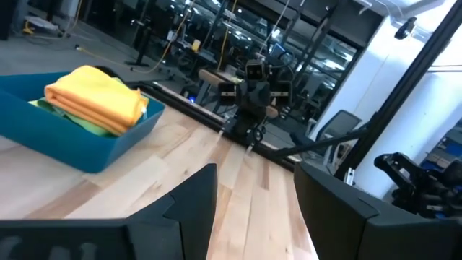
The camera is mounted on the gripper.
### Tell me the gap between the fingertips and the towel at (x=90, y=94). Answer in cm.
34.6

